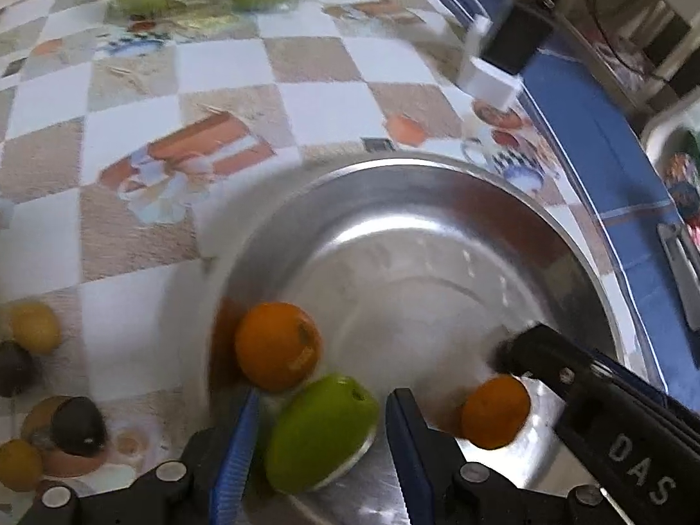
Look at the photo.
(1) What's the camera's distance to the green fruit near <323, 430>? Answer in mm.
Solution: 145
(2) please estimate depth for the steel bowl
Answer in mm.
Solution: 211
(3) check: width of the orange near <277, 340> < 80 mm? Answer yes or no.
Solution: Yes.
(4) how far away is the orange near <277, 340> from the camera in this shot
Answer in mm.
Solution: 153
